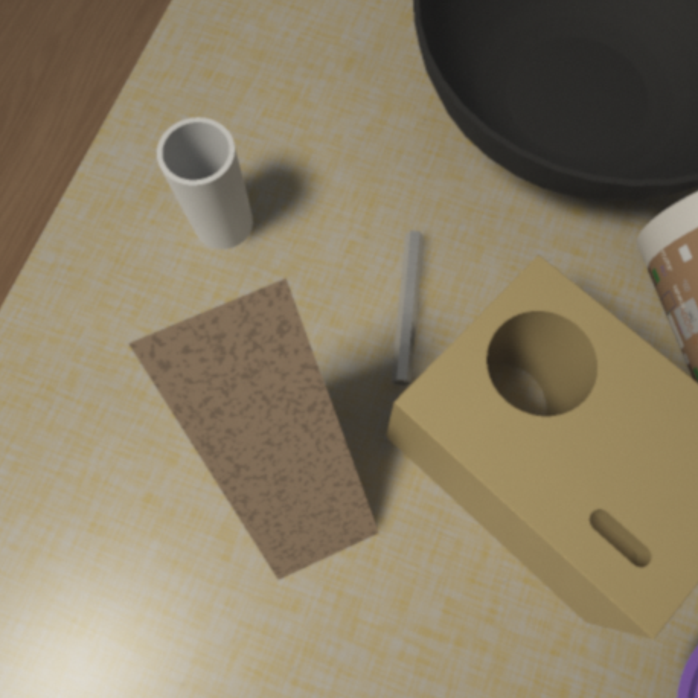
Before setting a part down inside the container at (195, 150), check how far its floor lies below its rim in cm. 5.6
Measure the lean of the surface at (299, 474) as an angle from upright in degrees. 32
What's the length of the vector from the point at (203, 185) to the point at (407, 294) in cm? 11.2
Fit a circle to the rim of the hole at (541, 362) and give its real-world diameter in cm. 4.4
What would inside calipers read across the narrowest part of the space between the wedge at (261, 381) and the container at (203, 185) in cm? 8.8
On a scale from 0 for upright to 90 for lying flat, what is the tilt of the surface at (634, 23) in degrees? 56
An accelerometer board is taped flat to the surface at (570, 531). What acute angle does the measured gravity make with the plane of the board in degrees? 90
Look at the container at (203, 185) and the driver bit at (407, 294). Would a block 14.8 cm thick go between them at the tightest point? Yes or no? No
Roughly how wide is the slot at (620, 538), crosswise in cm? 0.8
